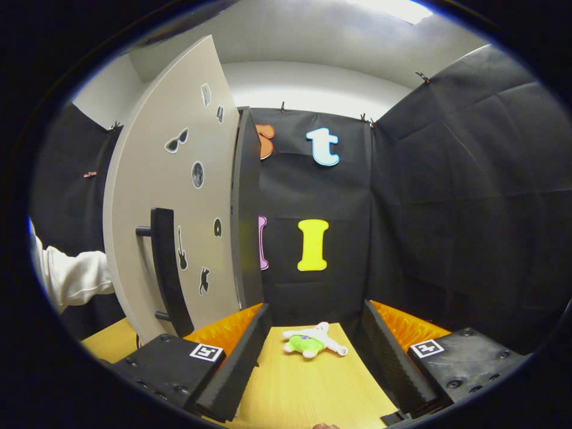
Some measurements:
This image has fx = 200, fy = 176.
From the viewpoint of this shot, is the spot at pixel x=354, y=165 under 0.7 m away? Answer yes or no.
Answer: No.
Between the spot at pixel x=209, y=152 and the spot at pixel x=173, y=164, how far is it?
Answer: As the crow flies, the spot at pixel x=173, y=164 to the spot at pixel x=209, y=152 is 0.122 m.
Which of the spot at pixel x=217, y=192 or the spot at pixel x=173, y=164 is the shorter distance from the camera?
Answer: Out of the spot at pixel x=217, y=192 and the spot at pixel x=173, y=164, closest to the camera is the spot at pixel x=173, y=164.
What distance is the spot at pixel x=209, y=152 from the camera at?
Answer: Along the camera's viewing axis, the spot at pixel x=209, y=152 is 0.311 m out.
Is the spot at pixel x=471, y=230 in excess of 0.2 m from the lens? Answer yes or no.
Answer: Yes.
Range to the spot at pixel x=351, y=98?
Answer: The spot at pixel x=351, y=98 is at a depth of 1.137 m.
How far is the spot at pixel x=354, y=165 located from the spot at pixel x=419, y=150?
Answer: The straight-line distance between the spot at pixel x=354, y=165 and the spot at pixel x=419, y=150 is 0.441 m.
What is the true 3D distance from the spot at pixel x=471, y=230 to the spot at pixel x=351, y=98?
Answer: The distance from the spot at pixel x=471, y=230 to the spot at pixel x=351, y=98 is 1.315 m.
